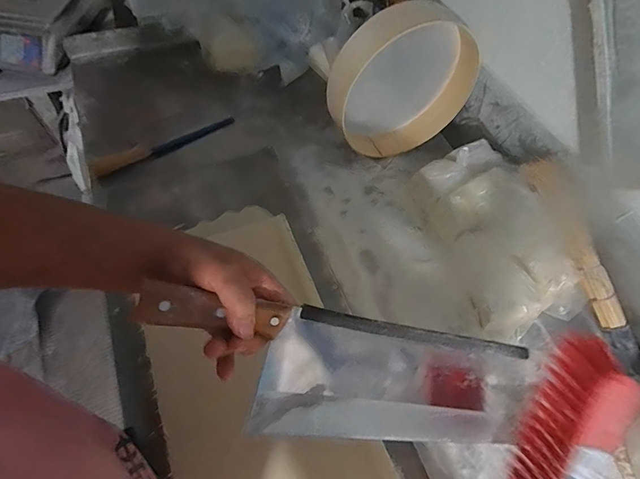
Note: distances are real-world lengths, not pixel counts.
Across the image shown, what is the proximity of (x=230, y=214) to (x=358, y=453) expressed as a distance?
0.477 metres

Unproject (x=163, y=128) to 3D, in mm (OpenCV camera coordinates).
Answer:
(-395, -280, 980)

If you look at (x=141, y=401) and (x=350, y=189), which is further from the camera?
(x=350, y=189)

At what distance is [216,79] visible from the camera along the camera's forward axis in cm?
103.5

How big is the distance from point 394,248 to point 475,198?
0.176 meters

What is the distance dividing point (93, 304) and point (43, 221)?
1282 millimetres

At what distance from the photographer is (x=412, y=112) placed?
90.0 centimetres

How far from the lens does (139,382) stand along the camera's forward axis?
589 mm

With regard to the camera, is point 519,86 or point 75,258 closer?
point 75,258

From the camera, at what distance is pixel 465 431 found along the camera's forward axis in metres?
0.416

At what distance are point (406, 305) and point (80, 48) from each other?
1.020 metres

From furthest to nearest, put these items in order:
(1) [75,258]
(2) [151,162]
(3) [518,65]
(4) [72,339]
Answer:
(4) [72,339], (2) [151,162], (3) [518,65], (1) [75,258]

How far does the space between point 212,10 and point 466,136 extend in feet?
2.411

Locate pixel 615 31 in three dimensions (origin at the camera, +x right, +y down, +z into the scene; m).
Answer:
(0.371, -0.260, 0.487)

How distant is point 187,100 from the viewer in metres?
1.013

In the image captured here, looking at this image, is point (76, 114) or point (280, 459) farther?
point (76, 114)

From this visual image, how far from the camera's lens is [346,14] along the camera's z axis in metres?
0.872

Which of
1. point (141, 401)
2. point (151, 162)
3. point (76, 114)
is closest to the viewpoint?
point (141, 401)

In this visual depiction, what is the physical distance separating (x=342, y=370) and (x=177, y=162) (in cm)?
66.0

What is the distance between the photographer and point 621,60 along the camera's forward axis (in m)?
0.497

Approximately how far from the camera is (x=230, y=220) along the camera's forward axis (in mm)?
741

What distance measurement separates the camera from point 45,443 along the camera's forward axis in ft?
0.828

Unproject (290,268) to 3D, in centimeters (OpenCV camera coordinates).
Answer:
(-4.2, 4.1, 55.8)
